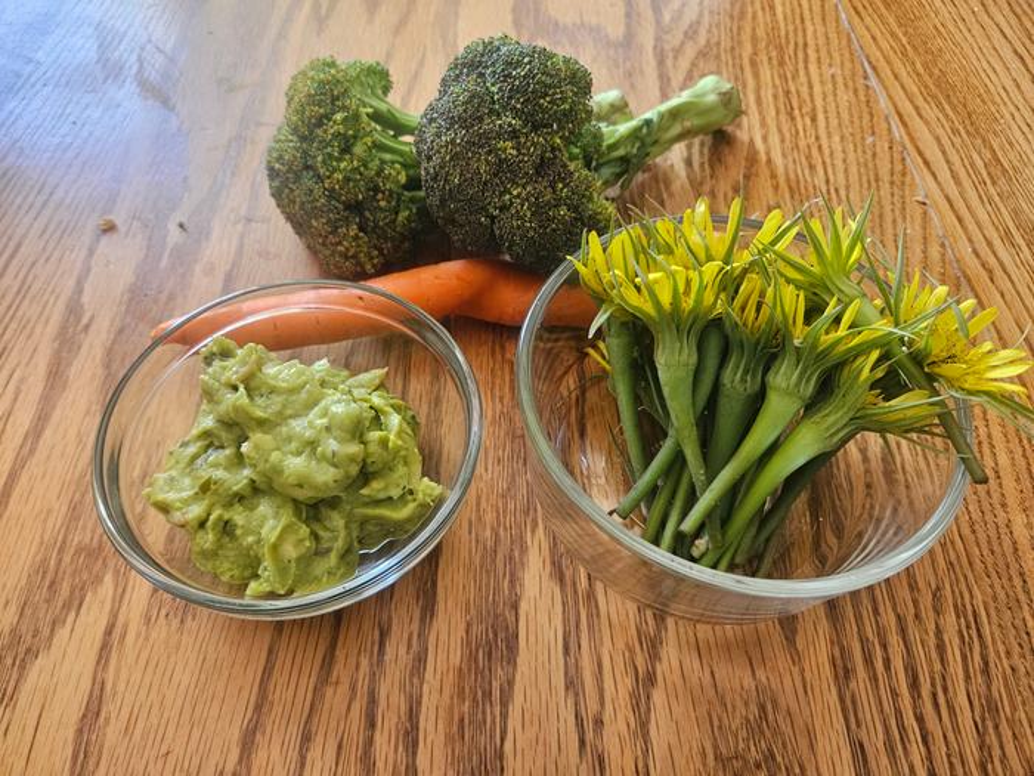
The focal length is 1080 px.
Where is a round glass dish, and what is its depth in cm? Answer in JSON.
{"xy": [817, 532], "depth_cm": 33.7}
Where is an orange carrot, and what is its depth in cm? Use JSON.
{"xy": [412, 286], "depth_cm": 39.1}
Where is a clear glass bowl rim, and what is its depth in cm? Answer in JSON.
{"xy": [693, 569], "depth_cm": 28.0}
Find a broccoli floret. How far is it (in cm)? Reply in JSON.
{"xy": [541, 148], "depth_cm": 37.3}
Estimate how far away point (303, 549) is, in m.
0.32
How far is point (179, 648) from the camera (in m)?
0.33
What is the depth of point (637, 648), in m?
0.33
